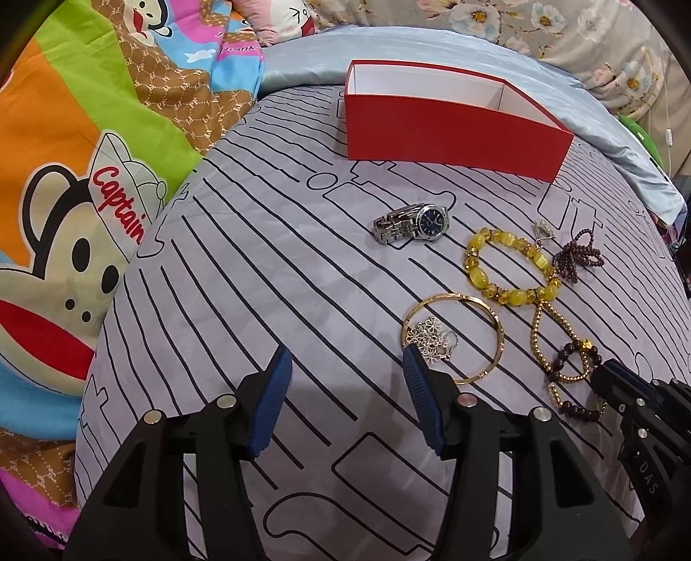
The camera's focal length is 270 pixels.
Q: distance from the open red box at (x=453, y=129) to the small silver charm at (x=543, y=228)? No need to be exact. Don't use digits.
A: Four inches.
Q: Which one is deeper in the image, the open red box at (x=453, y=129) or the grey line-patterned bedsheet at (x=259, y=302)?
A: The open red box.
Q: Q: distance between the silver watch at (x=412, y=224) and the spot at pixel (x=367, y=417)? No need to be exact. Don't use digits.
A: Five inches.
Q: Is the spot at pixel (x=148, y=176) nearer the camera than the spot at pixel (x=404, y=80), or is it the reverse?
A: The spot at pixel (x=148, y=176).
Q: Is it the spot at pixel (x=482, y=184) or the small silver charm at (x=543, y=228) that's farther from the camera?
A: The spot at pixel (x=482, y=184).
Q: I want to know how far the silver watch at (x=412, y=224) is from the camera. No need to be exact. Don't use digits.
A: Seven inches.
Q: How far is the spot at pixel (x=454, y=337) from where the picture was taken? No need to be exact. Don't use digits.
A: Five inches.
